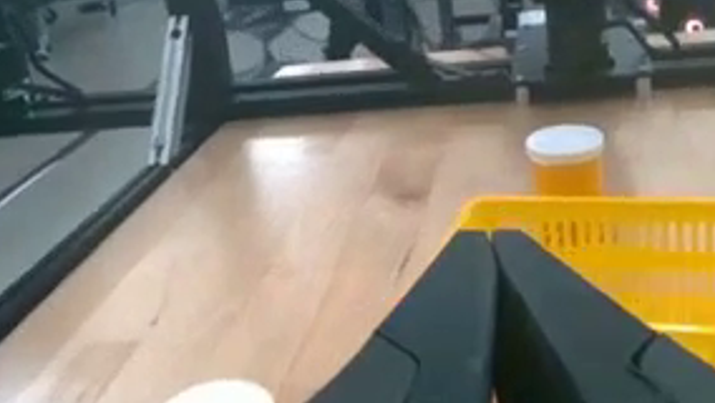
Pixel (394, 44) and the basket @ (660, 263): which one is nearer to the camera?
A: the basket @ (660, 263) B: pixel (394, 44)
A

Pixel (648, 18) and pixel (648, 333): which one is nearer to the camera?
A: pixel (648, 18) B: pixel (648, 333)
B

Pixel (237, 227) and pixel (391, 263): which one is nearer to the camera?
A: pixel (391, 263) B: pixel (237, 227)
A

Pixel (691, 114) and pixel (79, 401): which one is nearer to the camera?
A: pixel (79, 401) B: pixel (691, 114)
A

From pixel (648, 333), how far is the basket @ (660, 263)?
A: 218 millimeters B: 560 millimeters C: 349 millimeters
C

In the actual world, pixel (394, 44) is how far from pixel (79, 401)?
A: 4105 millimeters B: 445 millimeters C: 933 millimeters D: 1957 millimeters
B

